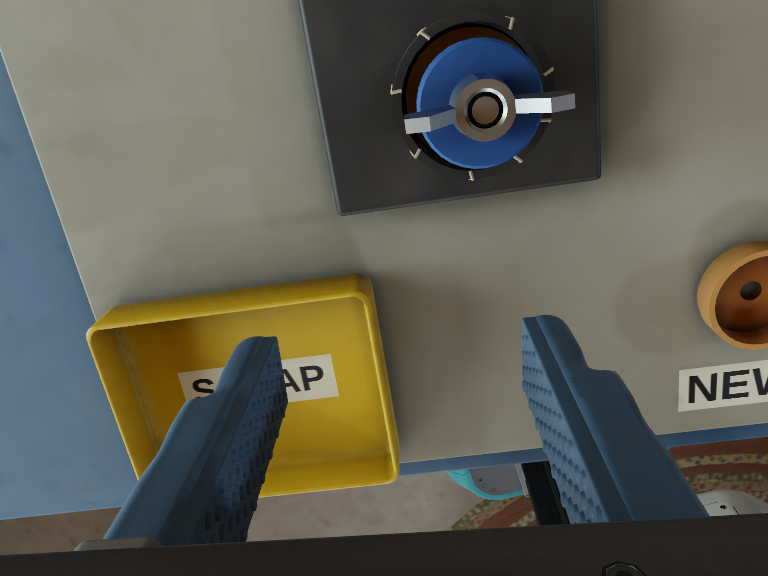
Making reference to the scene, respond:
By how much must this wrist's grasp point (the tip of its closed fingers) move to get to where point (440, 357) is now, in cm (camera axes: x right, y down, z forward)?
(2.8, 2.1, 19.9)

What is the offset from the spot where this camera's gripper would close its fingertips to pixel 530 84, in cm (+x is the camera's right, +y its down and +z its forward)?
(4.1, -8.2, 3.3)

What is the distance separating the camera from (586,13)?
0.276 m

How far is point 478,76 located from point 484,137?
0.018m

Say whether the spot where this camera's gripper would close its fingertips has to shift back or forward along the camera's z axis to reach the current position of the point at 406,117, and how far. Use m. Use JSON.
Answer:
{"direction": "forward", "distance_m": 0.021}

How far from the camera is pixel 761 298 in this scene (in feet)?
1.113

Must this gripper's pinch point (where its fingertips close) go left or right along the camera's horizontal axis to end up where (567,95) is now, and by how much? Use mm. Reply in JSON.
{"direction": "right", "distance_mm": 47}

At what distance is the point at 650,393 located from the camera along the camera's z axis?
0.367 metres

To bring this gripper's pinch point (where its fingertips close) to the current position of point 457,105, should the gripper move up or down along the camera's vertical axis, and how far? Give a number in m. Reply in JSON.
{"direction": "up", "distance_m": 0.072}

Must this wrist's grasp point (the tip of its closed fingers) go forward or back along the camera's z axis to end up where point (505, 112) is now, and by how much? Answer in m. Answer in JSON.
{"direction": "forward", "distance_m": 0.025}

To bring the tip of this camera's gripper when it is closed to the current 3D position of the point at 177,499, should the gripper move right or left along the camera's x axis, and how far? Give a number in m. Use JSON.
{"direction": "left", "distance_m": 0.038}

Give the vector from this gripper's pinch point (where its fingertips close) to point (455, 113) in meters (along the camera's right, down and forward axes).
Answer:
(0.017, -0.070, 0.024)

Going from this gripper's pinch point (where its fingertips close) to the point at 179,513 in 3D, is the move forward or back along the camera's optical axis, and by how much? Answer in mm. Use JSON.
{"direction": "back", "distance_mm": 63}

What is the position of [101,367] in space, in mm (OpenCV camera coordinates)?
(-150, 42, 336)

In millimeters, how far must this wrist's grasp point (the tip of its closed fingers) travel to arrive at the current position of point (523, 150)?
103

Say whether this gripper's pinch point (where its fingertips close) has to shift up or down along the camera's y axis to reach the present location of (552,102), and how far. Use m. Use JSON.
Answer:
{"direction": "up", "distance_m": 0.070}

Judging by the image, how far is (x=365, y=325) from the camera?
1.152 ft

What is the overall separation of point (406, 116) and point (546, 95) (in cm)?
4.1

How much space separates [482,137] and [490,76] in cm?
1.8

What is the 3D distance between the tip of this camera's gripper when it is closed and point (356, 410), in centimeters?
21.7
